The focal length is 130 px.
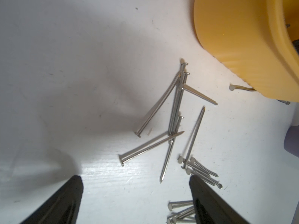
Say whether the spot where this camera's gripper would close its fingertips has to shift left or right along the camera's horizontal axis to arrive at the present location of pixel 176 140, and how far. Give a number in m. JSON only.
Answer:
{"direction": "right", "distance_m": 0.040}

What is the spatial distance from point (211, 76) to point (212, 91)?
0.02 meters

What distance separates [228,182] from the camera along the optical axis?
0.23 m

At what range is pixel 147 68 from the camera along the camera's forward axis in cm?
11.4

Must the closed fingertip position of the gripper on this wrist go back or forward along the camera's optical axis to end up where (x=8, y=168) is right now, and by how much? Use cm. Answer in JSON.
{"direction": "back", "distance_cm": 2.2}

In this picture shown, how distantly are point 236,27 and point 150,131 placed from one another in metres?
0.10

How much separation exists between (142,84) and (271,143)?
323 millimetres

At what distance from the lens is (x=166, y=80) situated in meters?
0.13

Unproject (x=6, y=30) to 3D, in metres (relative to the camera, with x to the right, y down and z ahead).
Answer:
(-0.083, -0.044, 0.063)

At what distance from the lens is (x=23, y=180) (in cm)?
7.9

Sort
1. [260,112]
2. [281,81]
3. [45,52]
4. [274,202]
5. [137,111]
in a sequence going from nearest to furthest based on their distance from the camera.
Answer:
[45,52] < [137,111] < [281,81] < [260,112] < [274,202]

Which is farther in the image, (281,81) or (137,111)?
(281,81)

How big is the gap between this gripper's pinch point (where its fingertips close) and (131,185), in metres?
0.04

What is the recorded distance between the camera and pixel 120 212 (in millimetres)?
125

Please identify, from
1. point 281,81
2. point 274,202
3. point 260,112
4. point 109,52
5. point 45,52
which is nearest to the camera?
point 45,52

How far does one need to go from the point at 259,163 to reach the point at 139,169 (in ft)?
0.90

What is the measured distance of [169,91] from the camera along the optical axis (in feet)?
0.43

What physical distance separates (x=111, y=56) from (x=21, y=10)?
5.7 cm

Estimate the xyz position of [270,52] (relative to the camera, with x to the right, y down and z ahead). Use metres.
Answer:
(0.092, -0.043, 0.105)

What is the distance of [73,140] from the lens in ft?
0.30

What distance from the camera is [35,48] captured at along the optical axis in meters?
0.07

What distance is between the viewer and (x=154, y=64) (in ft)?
0.38

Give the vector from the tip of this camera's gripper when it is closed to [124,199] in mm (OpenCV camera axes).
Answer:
(-15, 33, 30)

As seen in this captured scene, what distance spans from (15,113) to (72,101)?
0.03m

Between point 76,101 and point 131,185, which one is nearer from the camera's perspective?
point 76,101

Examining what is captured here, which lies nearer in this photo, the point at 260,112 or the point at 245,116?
the point at 245,116

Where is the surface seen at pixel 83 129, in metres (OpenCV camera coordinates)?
(-0.052, 0.013, 0.094)
